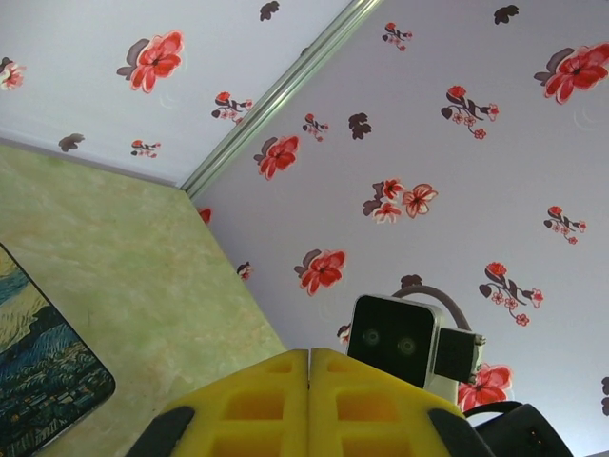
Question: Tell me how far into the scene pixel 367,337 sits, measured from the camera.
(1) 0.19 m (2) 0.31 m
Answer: (1)

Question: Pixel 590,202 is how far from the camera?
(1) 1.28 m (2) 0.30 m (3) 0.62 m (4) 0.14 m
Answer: (3)

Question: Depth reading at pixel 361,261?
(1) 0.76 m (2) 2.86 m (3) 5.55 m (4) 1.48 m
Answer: (1)

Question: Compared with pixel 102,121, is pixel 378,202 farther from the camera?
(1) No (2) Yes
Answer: (2)

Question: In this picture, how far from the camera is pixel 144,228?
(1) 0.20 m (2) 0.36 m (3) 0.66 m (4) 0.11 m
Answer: (3)

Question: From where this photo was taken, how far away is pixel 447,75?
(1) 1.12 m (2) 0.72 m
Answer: (2)

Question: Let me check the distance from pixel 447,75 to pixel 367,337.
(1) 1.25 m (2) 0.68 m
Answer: (2)

